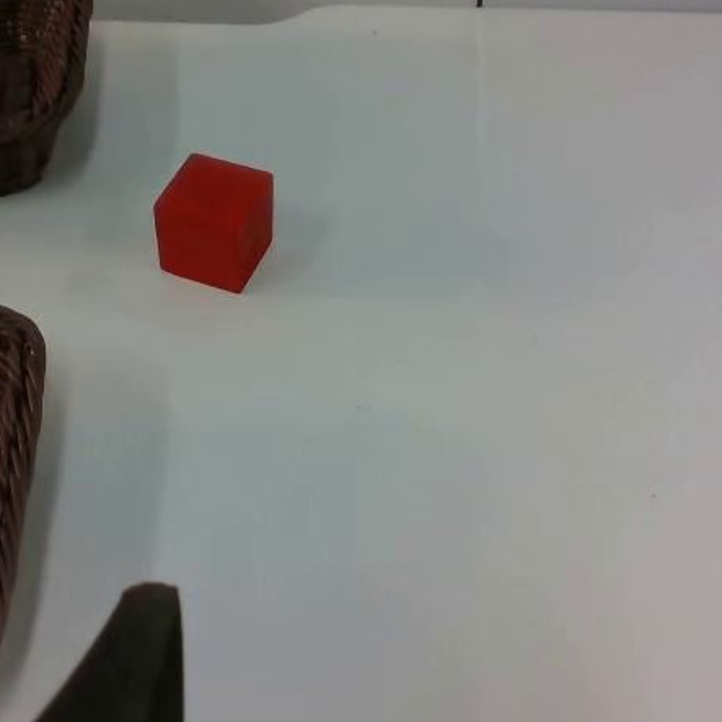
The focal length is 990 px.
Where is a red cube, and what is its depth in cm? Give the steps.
Location: (214, 214)
Opposite edges: (197, 280), (229, 164)
Size in pixels = √((229 − 197)² + (280 − 164)²) = 120 px
Actual size ≈ 6.5 cm
Distance from the camera = focal length × actual size ÷ size in pixels = 990 × 6.5 ÷ 120 = 53.6 cm
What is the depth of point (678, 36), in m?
0.68
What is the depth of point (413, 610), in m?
0.41
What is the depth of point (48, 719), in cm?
8.1
